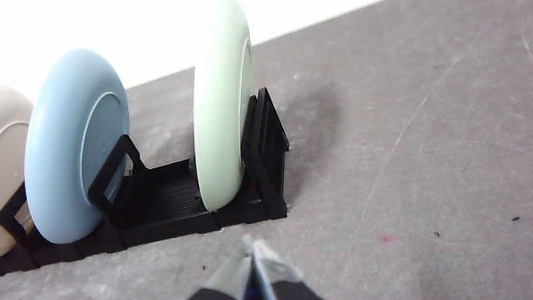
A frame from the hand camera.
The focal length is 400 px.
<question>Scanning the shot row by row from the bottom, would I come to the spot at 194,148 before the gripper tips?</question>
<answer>no</answer>
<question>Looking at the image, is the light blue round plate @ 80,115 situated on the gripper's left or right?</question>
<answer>left</answer>
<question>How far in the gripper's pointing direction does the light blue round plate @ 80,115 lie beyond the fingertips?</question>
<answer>0.232 m</answer>
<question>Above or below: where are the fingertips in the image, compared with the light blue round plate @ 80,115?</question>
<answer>below</answer>
